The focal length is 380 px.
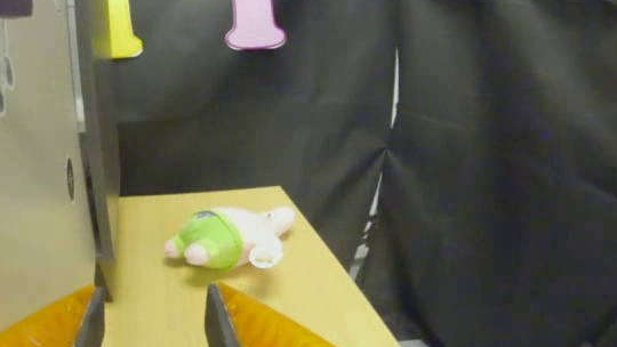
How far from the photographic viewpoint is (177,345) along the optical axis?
45.3 centimetres

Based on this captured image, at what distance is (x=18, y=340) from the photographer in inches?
3.05

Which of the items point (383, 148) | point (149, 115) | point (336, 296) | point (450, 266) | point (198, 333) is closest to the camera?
point (198, 333)

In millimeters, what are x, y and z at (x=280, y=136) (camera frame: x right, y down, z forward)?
(-80, -120, 1063)

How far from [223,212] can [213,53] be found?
1.670ft

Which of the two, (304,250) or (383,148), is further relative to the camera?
(383,148)

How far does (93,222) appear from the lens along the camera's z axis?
0.407m

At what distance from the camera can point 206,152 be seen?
38.84 inches

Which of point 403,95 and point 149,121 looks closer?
point 149,121

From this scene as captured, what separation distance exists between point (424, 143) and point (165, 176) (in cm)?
76.3

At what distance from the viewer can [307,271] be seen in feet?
2.177

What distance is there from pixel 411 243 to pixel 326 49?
28.56 inches

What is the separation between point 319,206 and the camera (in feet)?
4.051

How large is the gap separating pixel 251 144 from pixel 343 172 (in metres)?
0.338

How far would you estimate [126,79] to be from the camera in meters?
0.803

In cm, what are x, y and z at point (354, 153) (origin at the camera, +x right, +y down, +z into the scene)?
(15.3, -6.8, 118.6)

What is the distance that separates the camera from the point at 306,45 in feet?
3.223

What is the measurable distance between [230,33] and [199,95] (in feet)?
0.672

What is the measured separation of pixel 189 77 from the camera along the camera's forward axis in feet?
2.879

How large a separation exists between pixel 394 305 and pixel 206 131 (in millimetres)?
972

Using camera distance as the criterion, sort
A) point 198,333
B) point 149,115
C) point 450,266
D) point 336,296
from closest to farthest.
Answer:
point 198,333, point 336,296, point 149,115, point 450,266

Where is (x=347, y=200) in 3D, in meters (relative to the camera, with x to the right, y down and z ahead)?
(0.140, 0.103, 1.270)

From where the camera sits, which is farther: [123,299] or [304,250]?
[304,250]
